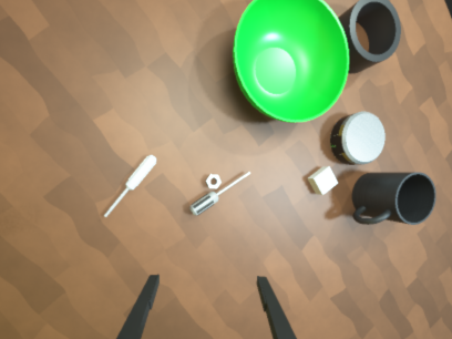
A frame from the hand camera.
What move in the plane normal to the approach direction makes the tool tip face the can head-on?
right by 236 millimeters, then up by 52 millimeters

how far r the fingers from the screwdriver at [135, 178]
approximately 228 millimeters

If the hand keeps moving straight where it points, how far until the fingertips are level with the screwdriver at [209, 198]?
approximately 220 millimeters

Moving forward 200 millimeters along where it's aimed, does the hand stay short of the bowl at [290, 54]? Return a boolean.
true

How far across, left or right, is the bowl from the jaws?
right by 127 millimeters

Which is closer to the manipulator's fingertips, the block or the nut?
the nut

